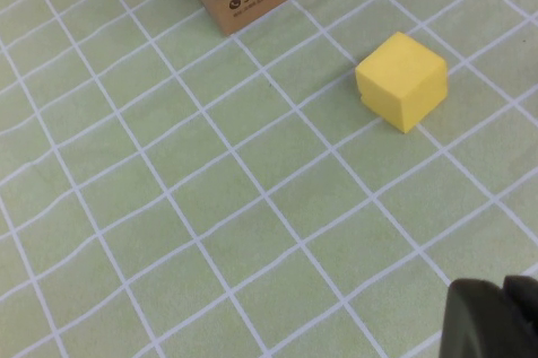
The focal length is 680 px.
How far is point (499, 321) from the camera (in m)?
0.094
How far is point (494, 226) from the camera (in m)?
0.360
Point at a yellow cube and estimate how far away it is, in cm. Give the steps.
Position in the image: (402, 81)
Opposite edges: (372, 109), (433, 52)
Size in pixels = √((433 − 372)² + (109 − 52)²) = 83 px
Actual size ≈ 4.8 cm
Depth = focal length × actual size ÷ size in pixels = 680 × 4.8 ÷ 83 = 39.3 cm
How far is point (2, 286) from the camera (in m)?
0.419
